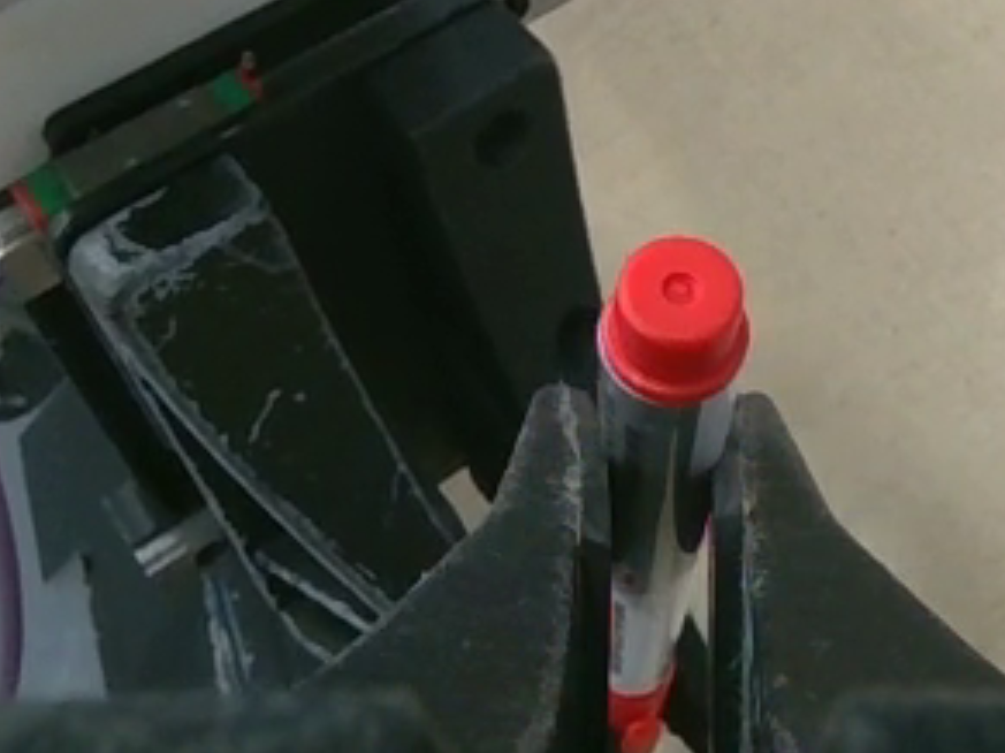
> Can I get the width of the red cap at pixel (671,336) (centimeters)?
1.0 centimetres
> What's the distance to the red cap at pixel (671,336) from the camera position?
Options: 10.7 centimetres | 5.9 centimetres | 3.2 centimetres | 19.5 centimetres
10.7 centimetres
